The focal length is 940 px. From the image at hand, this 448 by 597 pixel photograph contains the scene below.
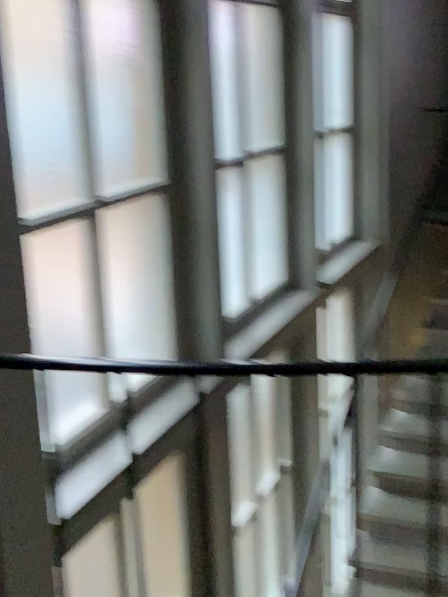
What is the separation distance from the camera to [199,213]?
426cm

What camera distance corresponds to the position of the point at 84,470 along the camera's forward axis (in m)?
3.48

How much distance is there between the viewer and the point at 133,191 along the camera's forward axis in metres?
4.25

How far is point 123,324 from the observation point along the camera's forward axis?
14.4ft

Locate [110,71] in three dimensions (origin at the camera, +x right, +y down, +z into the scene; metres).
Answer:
(-0.47, -0.94, 3.94)

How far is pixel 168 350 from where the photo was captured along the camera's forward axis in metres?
4.48

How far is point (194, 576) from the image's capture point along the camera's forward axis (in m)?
4.55

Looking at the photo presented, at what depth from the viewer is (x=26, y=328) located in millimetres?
2953

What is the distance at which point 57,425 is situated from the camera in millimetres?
3443

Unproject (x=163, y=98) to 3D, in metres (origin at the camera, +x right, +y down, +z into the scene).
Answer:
(-0.27, -0.89, 4.18)

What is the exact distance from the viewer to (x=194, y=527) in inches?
178

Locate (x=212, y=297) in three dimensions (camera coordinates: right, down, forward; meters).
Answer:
(-0.05, 0.00, 4.36)
